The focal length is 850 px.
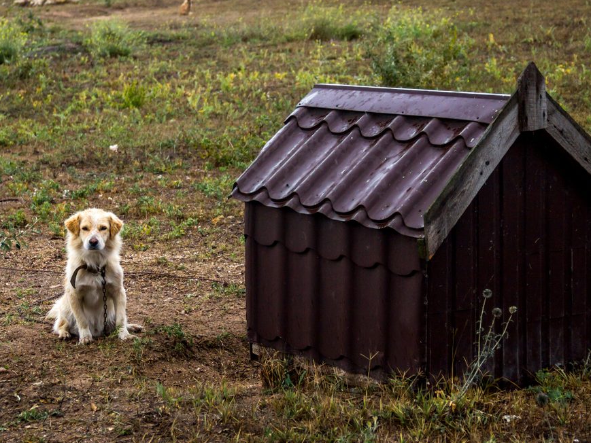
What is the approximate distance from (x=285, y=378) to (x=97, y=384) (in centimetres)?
117

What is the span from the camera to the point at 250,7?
25.5 meters

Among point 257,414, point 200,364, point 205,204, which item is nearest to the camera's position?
point 257,414

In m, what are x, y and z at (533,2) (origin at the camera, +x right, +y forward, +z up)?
(6.19, 22.04, 5.70)

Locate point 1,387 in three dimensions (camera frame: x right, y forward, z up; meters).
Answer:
(-1.79, 5.14, -1.01)

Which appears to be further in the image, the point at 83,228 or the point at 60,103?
the point at 60,103

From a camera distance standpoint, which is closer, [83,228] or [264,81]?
[83,228]

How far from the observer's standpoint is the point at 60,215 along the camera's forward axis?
9.39 m

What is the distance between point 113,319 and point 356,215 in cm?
252

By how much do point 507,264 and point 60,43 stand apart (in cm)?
1526

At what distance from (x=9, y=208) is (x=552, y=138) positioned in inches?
261

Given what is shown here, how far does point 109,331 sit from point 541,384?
3193mm

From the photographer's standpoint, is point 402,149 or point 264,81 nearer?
point 402,149

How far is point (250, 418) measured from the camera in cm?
442

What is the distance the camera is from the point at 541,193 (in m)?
5.02

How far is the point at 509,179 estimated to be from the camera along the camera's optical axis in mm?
4877

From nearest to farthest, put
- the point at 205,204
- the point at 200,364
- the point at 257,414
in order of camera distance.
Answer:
the point at 257,414
the point at 200,364
the point at 205,204

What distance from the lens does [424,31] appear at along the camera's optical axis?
635 inches

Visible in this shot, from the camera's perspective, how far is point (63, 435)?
437cm

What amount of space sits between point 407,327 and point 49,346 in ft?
9.10

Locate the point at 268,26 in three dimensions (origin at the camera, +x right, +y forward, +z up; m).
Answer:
(-0.64, 19.91, 4.60)

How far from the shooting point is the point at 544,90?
470cm

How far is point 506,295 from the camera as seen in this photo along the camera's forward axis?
16.3 feet
